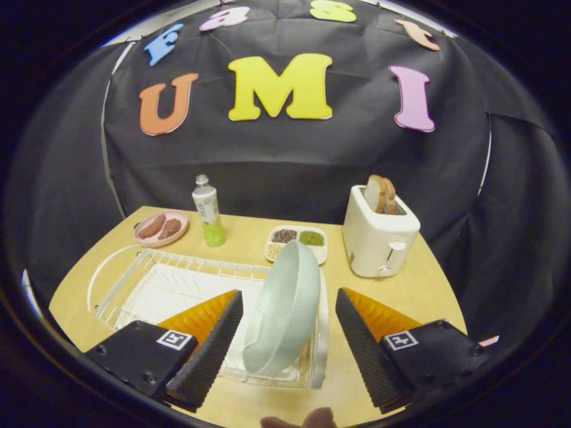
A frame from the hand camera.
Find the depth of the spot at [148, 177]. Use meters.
0.690m
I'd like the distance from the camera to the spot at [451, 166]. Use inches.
20.4in
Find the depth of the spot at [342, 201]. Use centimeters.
67.5cm
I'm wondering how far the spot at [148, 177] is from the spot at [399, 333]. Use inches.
37.7in
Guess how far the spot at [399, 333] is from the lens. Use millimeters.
61mm
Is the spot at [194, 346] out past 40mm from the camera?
Yes
